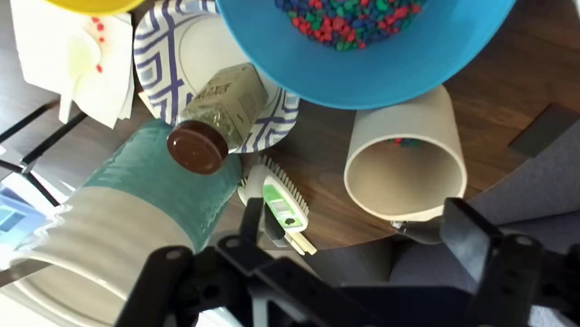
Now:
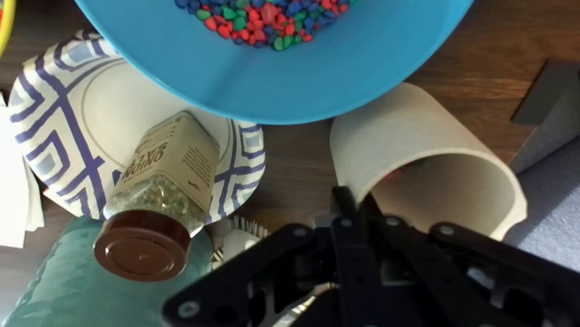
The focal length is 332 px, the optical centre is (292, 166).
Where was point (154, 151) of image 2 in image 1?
[220, 87]
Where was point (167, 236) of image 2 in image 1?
[214, 145]
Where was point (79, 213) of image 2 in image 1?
[158, 116]
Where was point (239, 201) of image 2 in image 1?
[269, 142]
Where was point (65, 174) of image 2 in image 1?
[157, 85]
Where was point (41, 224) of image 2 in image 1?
[128, 116]
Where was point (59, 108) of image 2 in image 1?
[166, 37]
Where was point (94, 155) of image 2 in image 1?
[178, 77]
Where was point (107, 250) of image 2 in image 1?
[174, 141]
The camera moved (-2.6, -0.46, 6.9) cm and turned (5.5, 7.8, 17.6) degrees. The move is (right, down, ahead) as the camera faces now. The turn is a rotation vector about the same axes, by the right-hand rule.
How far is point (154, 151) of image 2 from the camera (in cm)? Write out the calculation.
Same point in image 1: (220, 87)
Lens distortion: small
With the camera's turn undone = (220, 87) rotated by (-5.5, -7.8, -17.6) degrees = (156, 150)
Disparity in x = 156 - 154 = 2 px, too small to triangulate
Estimated depth ≈ 20.5 cm
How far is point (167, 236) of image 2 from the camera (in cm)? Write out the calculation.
Same point in image 1: (214, 145)
Lens distortion: small
With the camera's turn undone = (214, 145) rotated by (-5.5, -7.8, -17.6) degrees = (167, 209)
Disparity in y = 209 - 236 = -27 px
Pixels from centre = 209 - 166 = 43 px
Depth = (focal length × move down - pixels from centre × move ahead) / disparity = (332 × (-0.46) - 43 × 6.9) / (-27) = (-152.72 - 296.7) / (-27) = -449.42 / (-27) = 16.6 cm
